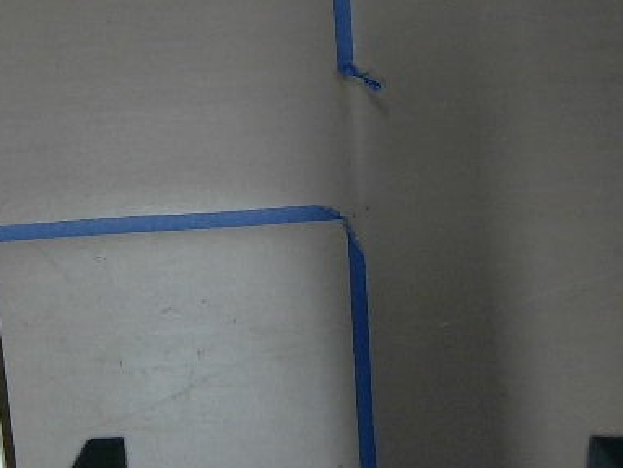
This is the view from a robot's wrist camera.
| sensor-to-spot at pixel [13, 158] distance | 459 millimeters. |
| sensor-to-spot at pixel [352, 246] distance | 467 millimeters. |
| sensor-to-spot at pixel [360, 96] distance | 451 millimeters. |
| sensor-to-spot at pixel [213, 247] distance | 467 millimeters. |
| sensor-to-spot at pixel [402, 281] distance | 470 millimeters. |
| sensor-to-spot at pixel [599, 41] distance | 445 millimeters. |
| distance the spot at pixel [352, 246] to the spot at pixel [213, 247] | 85 millimeters. |
